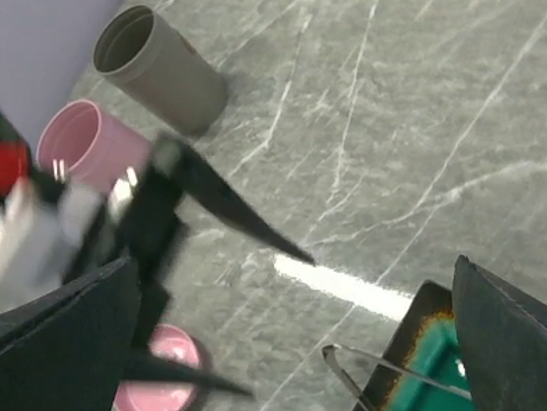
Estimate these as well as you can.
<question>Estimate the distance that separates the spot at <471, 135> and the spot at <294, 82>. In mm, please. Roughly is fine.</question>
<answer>261 mm</answer>
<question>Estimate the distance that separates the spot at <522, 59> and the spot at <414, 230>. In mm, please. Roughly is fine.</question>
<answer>224 mm</answer>
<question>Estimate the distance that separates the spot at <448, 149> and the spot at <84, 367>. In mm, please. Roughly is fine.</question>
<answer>529 mm</answer>
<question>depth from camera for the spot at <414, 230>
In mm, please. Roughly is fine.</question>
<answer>569 mm</answer>
